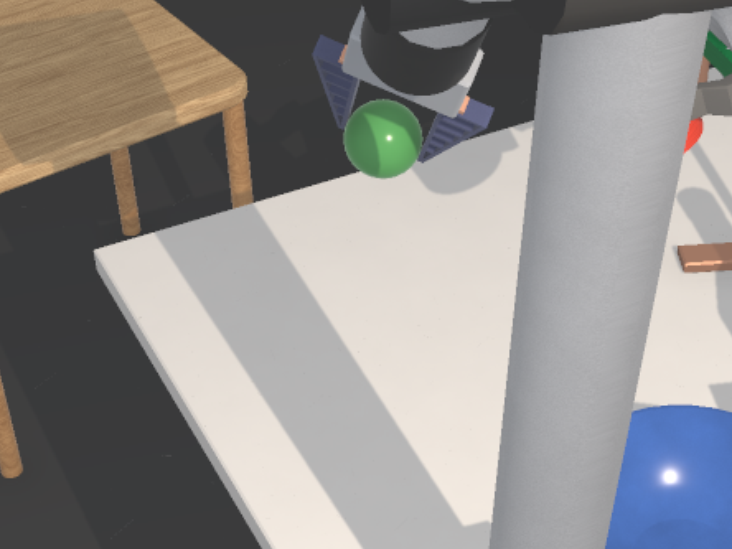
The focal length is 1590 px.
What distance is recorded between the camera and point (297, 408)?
4.267ft

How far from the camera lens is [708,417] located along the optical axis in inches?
46.38

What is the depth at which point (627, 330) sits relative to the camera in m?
0.745

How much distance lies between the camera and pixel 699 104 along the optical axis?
1.045 metres

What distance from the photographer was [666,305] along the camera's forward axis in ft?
4.549

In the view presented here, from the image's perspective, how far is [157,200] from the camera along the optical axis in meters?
2.618

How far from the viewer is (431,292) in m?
1.413

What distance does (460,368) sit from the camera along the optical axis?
1331 mm
